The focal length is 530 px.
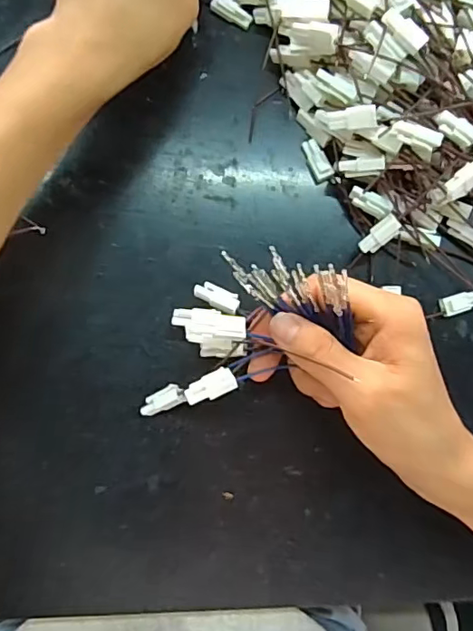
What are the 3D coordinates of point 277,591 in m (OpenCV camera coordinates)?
(0.023, 0.148, 0.300)

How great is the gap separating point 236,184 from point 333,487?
181 millimetres

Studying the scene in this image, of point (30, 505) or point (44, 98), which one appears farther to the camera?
point (30, 505)

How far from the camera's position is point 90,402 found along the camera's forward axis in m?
0.306

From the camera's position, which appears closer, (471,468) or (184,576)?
(471,468)

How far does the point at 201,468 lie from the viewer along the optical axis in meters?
0.303

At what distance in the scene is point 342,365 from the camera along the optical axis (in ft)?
0.772

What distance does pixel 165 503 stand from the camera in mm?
302

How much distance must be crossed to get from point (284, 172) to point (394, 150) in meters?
0.066

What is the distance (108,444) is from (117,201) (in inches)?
5.35

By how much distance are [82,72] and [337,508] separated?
25.9 centimetres

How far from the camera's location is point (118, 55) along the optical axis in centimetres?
24.4

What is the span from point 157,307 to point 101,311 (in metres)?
0.031

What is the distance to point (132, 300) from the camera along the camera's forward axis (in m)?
0.305

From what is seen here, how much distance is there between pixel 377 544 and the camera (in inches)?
11.95

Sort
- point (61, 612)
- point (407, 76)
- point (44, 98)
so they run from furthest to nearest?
point (61, 612) → point (407, 76) → point (44, 98)

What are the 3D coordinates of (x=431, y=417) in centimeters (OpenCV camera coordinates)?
(8.6, 4.5, 23.4)

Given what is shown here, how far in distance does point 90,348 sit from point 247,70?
0.612ft

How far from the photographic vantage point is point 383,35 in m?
0.262

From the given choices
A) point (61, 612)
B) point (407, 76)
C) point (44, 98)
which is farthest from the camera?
point (61, 612)

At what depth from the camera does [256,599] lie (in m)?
0.299

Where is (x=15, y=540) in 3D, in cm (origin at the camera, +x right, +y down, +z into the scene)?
(-11.7, 11.9, 30.4)

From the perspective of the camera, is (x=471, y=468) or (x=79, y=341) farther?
(x=79, y=341)
